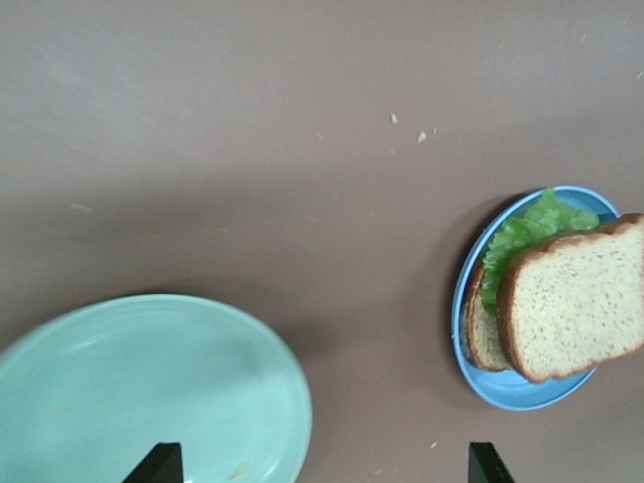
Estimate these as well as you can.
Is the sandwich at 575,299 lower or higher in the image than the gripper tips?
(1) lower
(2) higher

2

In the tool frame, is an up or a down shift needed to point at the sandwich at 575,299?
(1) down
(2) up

2

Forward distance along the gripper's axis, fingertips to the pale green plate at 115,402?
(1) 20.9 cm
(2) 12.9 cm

2

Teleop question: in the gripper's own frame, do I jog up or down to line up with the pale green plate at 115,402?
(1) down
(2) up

1

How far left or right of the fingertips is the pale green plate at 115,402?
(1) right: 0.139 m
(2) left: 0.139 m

2

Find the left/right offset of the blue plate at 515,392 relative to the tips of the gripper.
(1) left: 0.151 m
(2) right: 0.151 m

2

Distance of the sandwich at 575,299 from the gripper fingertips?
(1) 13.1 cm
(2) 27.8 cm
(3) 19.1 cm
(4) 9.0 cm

2

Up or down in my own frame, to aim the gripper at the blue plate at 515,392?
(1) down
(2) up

1

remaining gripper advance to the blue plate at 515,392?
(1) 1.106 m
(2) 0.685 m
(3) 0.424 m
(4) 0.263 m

4

